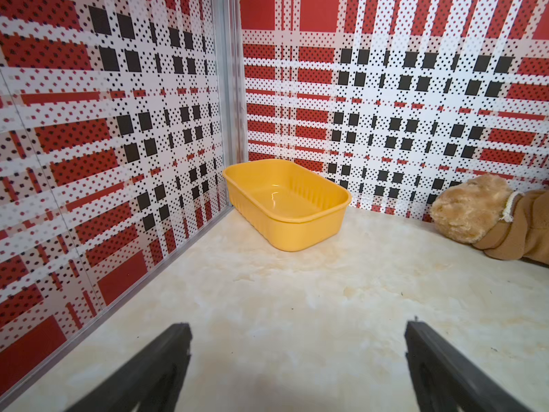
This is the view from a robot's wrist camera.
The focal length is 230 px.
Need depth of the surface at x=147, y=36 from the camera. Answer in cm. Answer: It's roughly 31.6 cm from the lens.
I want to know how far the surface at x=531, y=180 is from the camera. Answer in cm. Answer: The camera is 38.3 cm from the surface at x=531, y=180.
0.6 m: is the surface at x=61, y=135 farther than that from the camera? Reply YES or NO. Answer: NO
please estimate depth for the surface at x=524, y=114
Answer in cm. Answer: About 34.7 cm.
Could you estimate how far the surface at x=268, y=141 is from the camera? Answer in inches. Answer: Depth: 21.2 in.
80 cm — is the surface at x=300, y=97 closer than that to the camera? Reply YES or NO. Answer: YES
